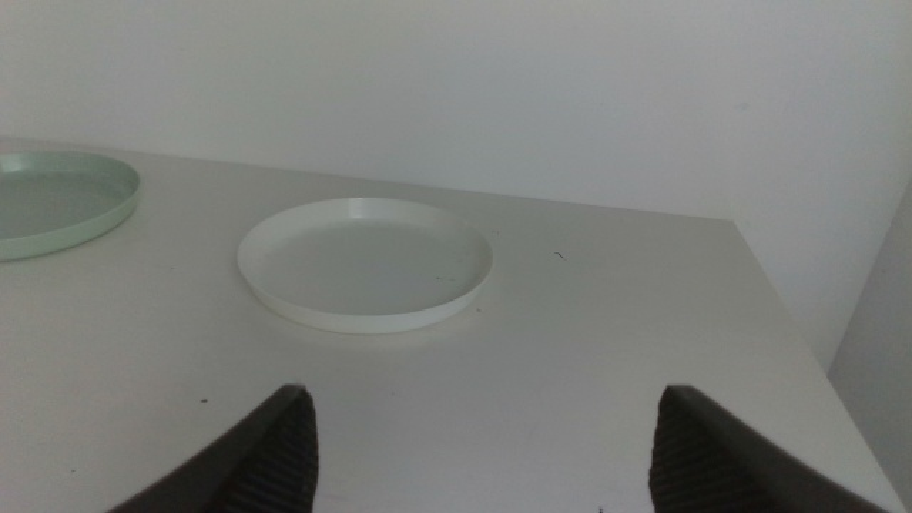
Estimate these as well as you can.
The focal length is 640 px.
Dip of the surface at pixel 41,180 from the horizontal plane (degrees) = 3
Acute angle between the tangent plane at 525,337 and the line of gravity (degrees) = 90
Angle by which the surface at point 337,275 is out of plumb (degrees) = 89
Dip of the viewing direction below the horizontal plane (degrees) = 28
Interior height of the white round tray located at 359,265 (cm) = 1.4
